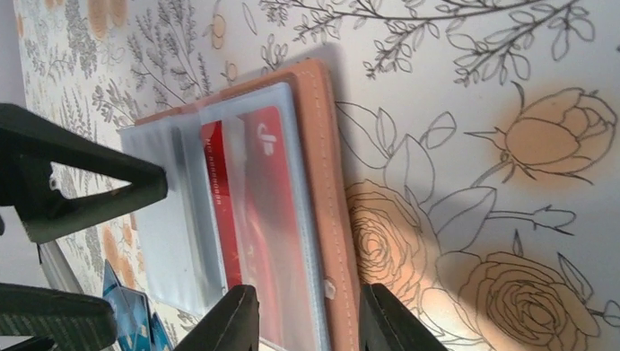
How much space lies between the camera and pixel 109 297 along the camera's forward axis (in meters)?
0.34

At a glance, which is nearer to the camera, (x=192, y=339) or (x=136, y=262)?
(x=192, y=339)

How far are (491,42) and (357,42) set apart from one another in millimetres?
37

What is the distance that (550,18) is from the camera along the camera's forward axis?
0.241ft

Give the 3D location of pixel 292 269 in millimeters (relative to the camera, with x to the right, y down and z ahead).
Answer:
(-6, 31, 129)

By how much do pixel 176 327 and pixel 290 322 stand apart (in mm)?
142

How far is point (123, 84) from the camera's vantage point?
0.807ft

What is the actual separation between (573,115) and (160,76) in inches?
7.45

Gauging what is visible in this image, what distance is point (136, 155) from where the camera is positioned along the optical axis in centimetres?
20.8

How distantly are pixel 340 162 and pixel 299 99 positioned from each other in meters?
0.02

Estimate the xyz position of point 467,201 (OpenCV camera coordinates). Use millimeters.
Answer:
(37, 6, 92)

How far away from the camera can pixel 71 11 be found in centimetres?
30.7

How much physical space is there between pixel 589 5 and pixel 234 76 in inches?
4.60

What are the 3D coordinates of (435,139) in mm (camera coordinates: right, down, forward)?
(31, -9, 95)

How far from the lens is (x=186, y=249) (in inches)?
7.31

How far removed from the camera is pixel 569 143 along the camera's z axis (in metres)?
0.07

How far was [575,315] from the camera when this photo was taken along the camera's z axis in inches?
3.12

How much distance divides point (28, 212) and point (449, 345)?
18.3 cm

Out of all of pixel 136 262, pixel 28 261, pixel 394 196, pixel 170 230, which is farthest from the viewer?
pixel 28 261

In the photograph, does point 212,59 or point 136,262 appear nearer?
point 212,59

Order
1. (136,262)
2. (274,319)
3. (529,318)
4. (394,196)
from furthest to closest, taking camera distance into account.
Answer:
(136,262)
(274,319)
(394,196)
(529,318)

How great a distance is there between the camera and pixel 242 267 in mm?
151

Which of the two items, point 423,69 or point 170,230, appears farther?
point 170,230
